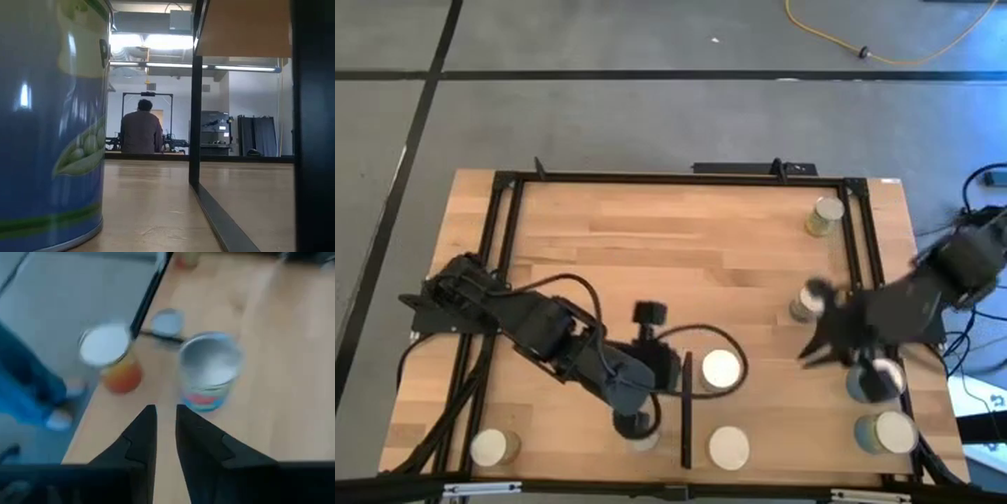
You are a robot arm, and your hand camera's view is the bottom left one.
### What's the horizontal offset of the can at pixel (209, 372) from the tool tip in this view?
right 5.8 cm

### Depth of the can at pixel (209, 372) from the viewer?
about 24.8 cm

